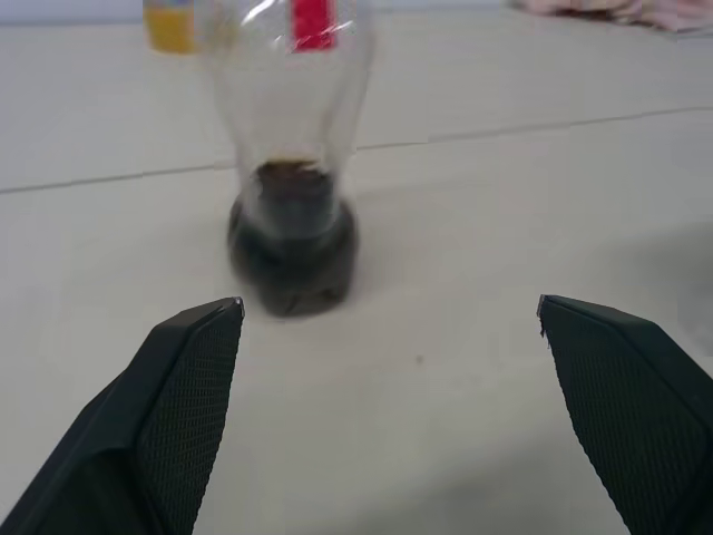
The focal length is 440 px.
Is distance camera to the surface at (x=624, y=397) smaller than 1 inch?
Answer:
no
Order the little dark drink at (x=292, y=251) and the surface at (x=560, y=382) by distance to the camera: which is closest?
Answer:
surface at (x=560, y=382)
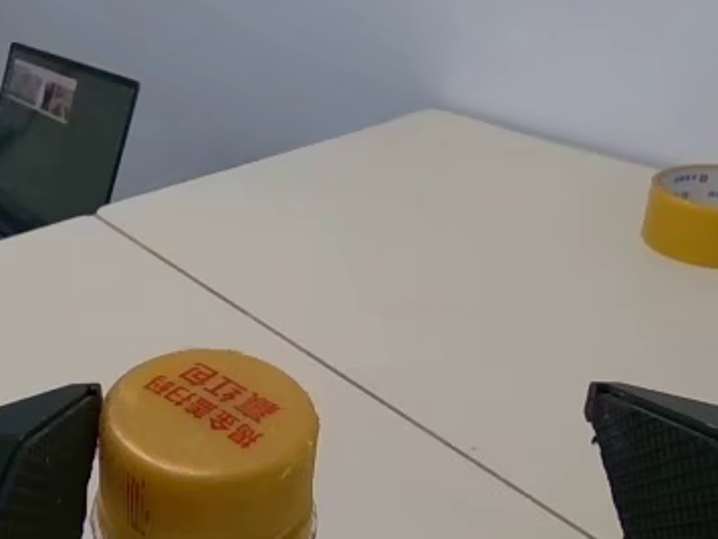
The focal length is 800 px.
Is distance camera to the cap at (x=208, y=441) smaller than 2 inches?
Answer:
no
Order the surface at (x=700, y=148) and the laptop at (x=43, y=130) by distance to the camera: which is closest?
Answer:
surface at (x=700, y=148)
